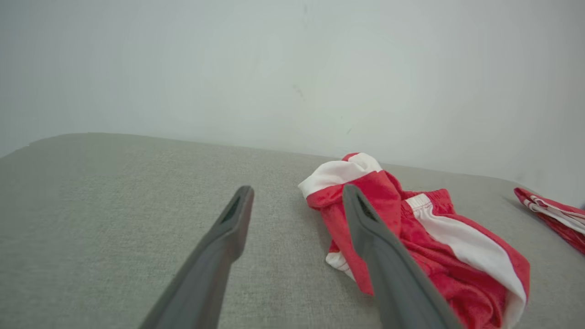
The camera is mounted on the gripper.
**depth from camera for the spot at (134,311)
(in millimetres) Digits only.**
149

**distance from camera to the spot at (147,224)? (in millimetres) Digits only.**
212

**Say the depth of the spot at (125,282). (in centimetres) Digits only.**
16.4

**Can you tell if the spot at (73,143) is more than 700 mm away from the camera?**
No.

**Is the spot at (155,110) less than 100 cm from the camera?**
Yes.

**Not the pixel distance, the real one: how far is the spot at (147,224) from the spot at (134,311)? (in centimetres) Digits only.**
8.1

